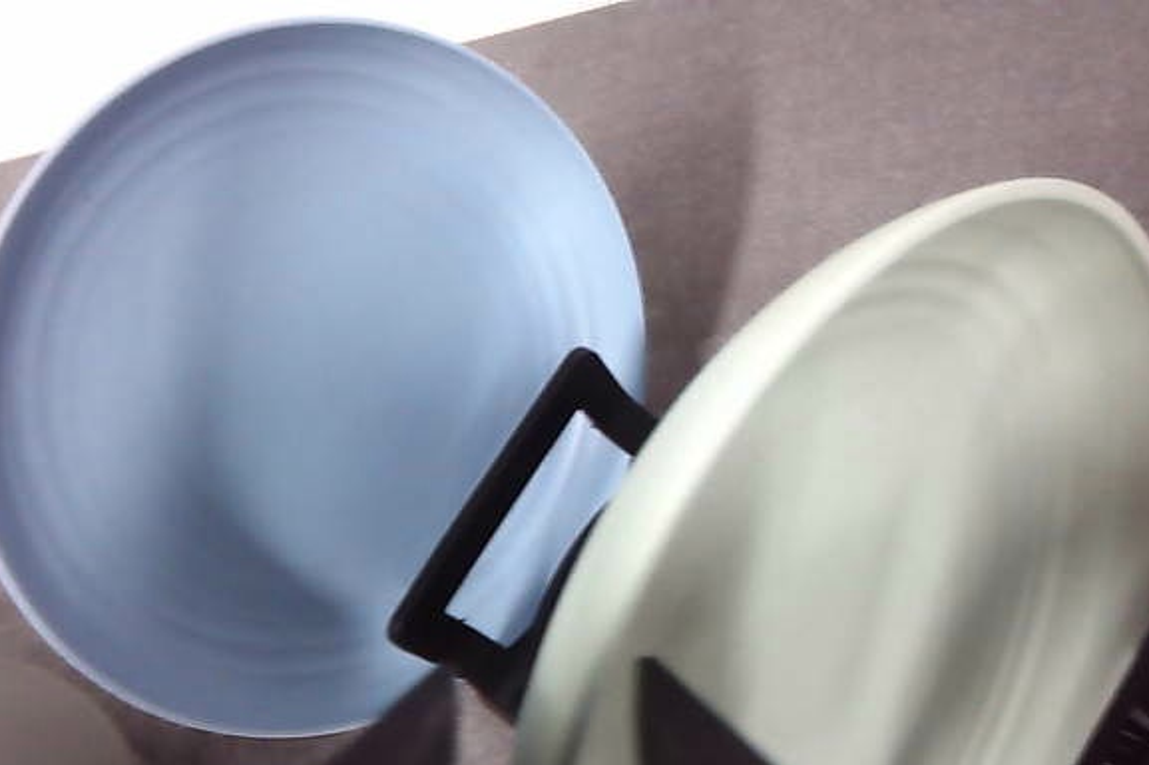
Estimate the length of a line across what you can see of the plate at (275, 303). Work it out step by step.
Physical size: about 18.8 cm
Opposite edges: (56, 647), (496, 68)
Apparent size = sqrt((496 - 56)^2 + (647 - 68)^2) = 727 px
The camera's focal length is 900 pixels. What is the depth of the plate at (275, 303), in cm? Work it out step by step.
Depth = focal length * physical size / apparent size = 900 * 18.8 / 727 = 23.3 cm
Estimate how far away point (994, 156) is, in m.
0.327
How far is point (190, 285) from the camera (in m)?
0.236
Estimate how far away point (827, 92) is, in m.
0.366
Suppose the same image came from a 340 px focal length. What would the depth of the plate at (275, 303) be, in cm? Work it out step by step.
Depth = focal length * physical size / apparent size = 340 * 18.8 / 727 = 8.8 cm
